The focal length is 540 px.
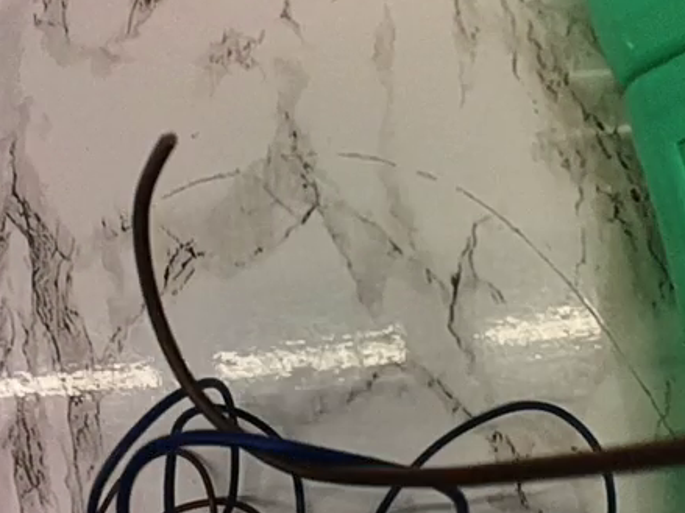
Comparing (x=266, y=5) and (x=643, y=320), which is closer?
(x=643, y=320)

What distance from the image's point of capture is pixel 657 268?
4.43 inches

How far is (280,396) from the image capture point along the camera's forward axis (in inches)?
4.88

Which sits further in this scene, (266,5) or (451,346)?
(266,5)

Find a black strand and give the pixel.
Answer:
[646,451]

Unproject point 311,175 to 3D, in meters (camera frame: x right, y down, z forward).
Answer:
(-0.008, -0.020, 0.131)

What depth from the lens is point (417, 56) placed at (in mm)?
132

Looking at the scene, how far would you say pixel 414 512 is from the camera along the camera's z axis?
114 millimetres

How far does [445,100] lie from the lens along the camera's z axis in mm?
129

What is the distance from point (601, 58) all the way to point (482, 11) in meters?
0.034

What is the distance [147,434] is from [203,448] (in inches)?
0.65

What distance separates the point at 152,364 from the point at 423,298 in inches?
2.78

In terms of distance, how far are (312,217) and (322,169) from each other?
12 millimetres

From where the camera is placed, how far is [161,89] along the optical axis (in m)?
0.144

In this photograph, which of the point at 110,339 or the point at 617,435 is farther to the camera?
the point at 110,339

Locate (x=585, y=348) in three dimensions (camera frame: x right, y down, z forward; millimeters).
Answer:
(56, 21, 113)

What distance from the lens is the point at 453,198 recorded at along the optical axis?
124mm

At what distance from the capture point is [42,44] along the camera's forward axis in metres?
0.158
